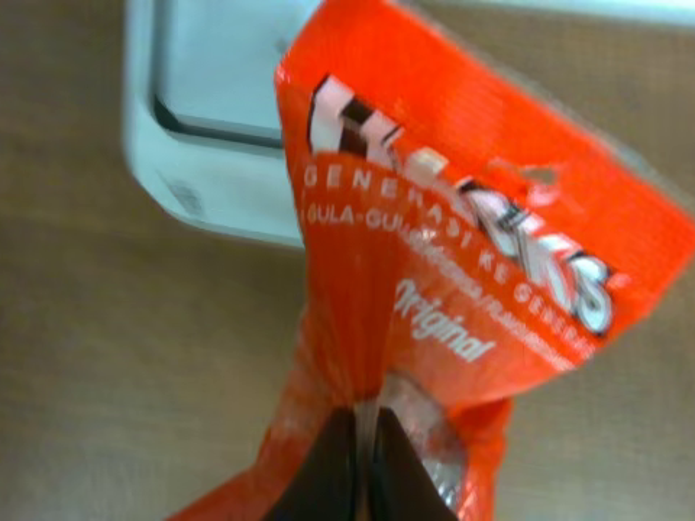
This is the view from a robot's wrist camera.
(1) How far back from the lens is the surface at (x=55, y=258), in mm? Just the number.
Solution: 238
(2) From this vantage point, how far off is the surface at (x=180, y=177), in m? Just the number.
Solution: 0.178
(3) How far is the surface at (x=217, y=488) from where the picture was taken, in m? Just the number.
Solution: 0.212
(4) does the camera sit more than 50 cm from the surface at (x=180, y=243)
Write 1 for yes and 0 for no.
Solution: 0
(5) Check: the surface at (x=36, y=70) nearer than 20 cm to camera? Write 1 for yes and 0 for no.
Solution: 0
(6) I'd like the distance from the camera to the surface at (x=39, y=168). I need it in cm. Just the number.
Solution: 24.5
